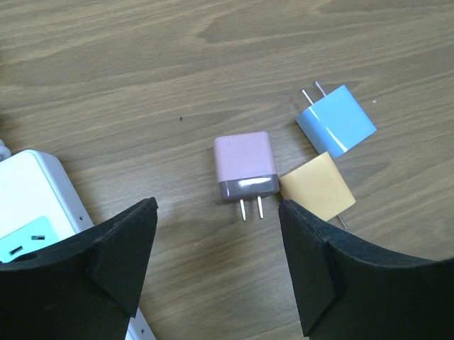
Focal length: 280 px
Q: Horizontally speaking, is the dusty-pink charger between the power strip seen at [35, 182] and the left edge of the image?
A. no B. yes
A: A
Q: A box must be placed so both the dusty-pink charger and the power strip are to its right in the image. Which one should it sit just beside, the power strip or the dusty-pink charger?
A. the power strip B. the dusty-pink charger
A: A
